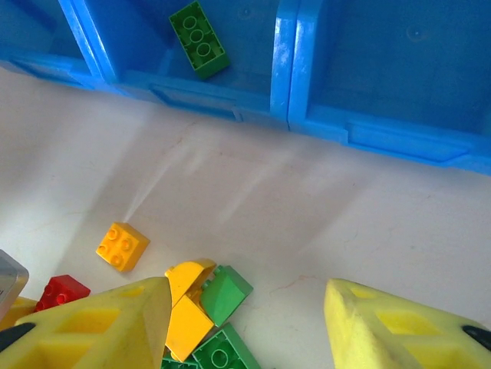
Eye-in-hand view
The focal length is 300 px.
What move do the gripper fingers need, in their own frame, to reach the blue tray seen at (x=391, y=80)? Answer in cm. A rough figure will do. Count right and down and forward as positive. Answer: [+12, -4, +19]
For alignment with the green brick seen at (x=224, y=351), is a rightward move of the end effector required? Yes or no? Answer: No
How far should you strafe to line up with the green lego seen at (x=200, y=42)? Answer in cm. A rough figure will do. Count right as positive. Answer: -4
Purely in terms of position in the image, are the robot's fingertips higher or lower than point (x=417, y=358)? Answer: Higher
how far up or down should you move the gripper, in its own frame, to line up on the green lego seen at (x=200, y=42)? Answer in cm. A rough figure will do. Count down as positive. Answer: -6
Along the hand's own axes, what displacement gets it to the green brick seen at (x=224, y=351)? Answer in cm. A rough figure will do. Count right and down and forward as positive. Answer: [-2, +14, +8]
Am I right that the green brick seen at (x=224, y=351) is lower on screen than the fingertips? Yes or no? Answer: Yes
